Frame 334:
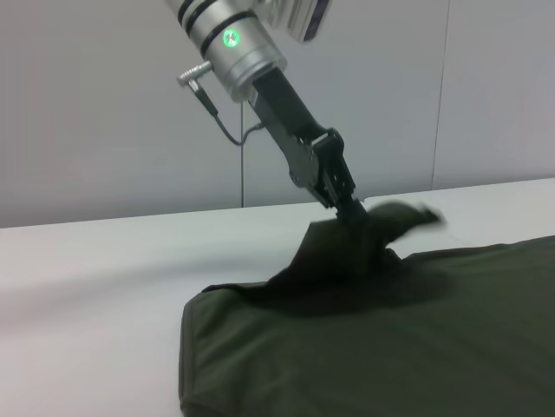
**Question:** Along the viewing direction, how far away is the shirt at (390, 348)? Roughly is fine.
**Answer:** roughly 41 centimetres

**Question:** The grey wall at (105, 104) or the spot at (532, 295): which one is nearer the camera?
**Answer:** the spot at (532, 295)

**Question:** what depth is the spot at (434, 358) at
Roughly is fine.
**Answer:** roughly 39 centimetres

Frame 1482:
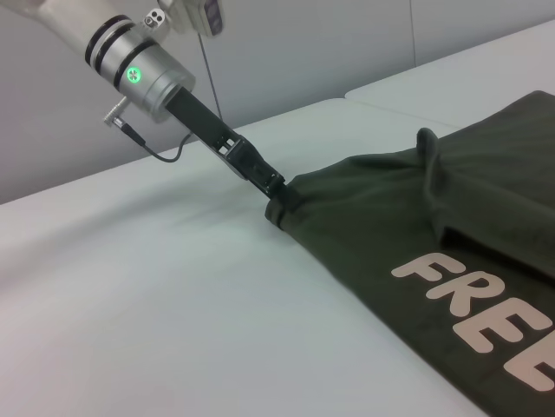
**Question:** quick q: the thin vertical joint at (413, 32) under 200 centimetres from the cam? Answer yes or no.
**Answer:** yes

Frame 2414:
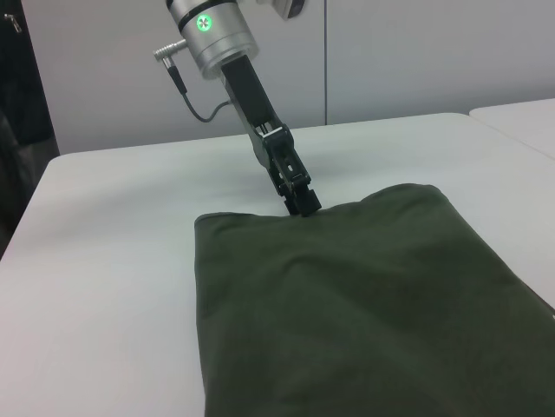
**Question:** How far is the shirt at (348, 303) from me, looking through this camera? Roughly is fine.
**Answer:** roughly 37 centimetres

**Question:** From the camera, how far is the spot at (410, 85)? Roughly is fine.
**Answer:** roughly 82 centimetres

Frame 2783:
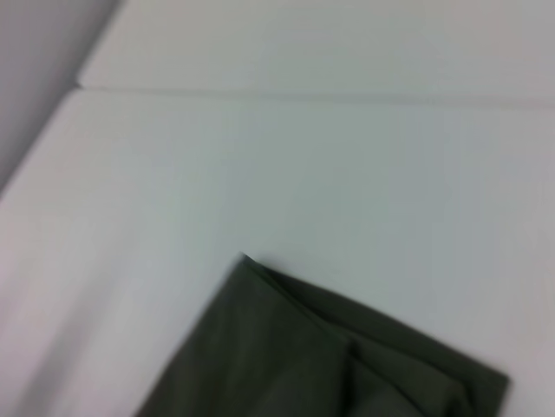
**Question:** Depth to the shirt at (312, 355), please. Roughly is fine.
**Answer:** roughly 38 centimetres

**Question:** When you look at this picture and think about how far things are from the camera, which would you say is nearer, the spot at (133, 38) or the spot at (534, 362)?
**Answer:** the spot at (534, 362)

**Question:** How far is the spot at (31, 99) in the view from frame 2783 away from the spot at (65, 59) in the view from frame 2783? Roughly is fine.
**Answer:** roughly 9 centimetres

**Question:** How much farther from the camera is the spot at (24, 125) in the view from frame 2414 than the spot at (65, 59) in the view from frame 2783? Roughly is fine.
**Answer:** 18 centimetres

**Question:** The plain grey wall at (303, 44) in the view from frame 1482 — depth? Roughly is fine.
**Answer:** roughly 89 centimetres

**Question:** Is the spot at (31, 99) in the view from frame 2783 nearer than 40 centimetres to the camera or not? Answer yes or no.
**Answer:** no

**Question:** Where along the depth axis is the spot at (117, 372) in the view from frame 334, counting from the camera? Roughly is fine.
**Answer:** roughly 38 centimetres

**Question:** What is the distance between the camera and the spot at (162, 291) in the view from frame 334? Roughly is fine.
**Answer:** roughly 52 centimetres

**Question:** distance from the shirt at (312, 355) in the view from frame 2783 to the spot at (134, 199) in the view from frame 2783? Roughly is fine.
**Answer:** roughly 32 centimetres

